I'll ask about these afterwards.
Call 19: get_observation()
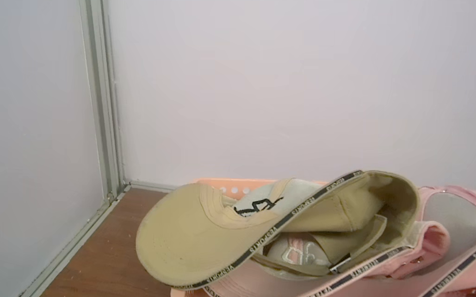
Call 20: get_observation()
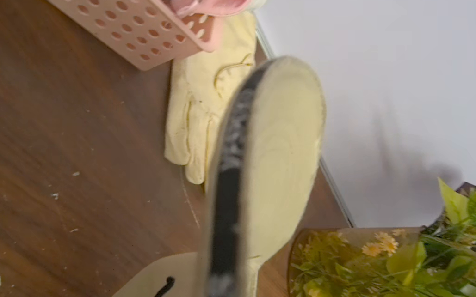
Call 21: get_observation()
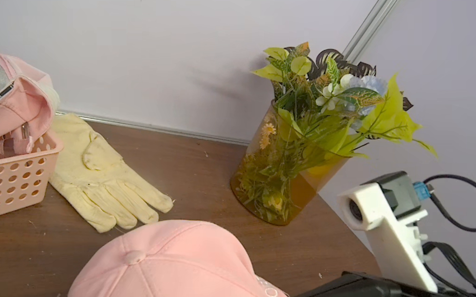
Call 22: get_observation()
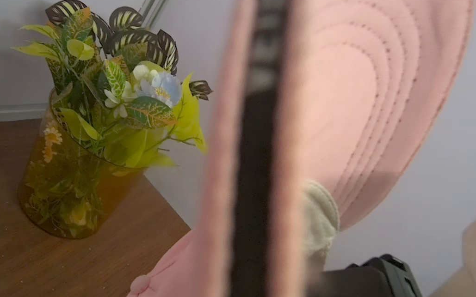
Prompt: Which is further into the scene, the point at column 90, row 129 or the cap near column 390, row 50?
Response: The point at column 90, row 129

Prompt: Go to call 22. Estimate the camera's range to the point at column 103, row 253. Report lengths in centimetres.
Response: Approximately 45.7 cm

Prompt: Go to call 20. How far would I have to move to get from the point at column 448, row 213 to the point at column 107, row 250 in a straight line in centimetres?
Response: Approximately 42.4 cm

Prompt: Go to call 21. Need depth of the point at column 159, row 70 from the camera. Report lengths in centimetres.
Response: Approximately 59.0 cm

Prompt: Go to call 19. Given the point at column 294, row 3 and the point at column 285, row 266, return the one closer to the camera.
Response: The point at column 285, row 266

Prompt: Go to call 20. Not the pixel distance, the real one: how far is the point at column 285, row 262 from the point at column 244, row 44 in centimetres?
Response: Approximately 31.2 cm

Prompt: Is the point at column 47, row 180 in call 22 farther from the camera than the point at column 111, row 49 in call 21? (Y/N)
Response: N

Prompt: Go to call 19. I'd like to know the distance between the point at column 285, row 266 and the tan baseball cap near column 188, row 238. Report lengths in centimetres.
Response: Approximately 8.6 cm

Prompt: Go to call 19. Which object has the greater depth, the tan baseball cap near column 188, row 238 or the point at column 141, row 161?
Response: The point at column 141, row 161

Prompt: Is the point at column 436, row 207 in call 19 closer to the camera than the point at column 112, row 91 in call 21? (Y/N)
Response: Y

